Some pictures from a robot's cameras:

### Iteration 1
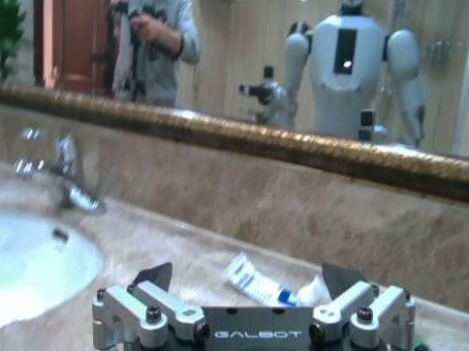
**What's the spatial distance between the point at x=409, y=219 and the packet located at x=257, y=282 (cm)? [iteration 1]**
25.5 centimetres

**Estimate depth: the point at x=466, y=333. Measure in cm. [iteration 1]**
44.8 centimetres


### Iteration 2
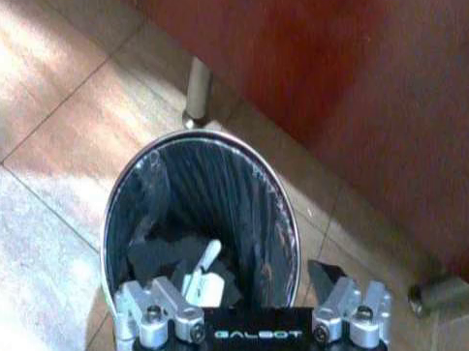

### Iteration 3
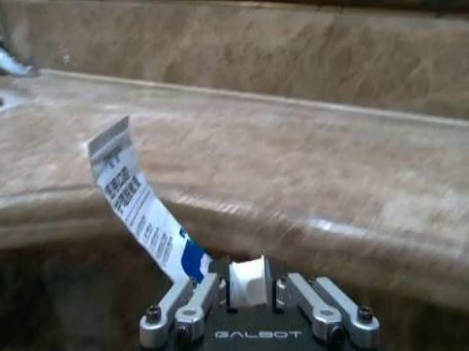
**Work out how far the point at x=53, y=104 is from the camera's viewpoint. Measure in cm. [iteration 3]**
50.1 centimetres

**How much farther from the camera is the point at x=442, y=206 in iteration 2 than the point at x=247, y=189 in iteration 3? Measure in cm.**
19.3 centimetres

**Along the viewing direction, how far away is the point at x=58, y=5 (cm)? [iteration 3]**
69.9 centimetres

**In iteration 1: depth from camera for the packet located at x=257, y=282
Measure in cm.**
48.8 centimetres

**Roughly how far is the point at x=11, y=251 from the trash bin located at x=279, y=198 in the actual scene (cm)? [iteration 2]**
48.6 centimetres

